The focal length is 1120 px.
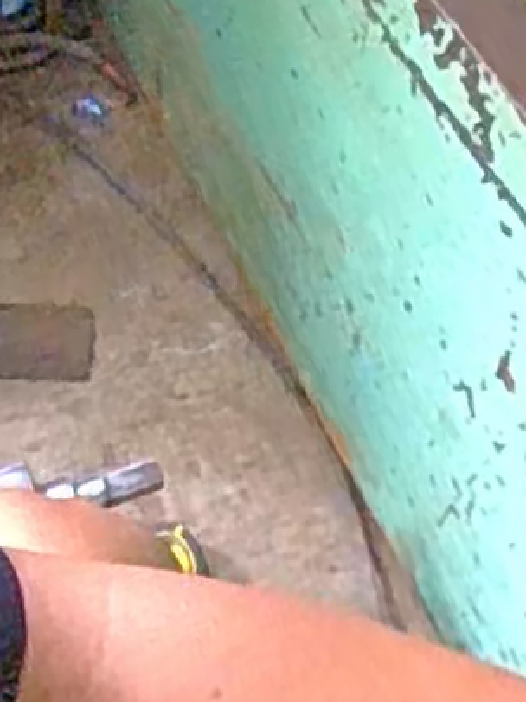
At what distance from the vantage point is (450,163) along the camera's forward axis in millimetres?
608

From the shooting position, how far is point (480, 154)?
1.876 feet

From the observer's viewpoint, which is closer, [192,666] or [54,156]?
[192,666]

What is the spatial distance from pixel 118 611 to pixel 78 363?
2.260 feet

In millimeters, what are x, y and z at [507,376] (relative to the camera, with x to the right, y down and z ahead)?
(131, 11, 644)

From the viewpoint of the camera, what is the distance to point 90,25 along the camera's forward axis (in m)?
1.127

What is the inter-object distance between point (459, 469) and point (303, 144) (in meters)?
0.234

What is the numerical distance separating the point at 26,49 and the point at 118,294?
307 millimetres

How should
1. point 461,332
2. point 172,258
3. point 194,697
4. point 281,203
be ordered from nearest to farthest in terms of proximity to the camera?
point 194,697 → point 461,332 → point 281,203 → point 172,258

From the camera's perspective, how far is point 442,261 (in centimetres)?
66.6

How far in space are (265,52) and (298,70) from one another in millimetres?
56

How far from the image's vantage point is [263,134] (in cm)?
84.2

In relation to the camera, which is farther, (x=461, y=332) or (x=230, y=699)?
(x=461, y=332)

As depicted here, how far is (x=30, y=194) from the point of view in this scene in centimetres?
109.0

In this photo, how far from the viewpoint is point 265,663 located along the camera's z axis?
322 mm

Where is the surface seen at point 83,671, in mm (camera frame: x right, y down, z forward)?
(-48, 82, 308)

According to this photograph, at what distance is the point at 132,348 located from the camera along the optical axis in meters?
1.010

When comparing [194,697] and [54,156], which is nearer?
[194,697]

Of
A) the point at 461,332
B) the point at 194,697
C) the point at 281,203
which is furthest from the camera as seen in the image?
the point at 281,203

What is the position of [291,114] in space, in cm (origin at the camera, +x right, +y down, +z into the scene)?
(2.1, -16.5, 78.3)

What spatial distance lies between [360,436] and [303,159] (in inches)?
9.24

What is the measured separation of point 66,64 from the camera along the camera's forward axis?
3.754ft

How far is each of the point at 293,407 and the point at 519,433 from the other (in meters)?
0.356
